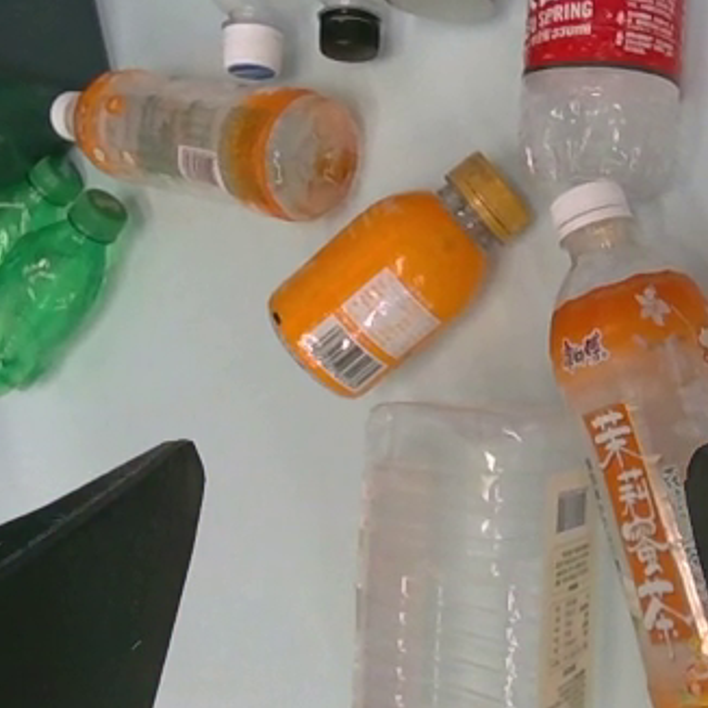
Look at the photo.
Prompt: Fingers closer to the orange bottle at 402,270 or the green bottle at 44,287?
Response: The orange bottle is closer.

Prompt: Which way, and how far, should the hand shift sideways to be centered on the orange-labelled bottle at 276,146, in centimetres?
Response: It comes to 7.8 cm left.

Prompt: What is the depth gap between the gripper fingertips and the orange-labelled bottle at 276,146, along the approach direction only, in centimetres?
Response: That'd be 24.3 cm.

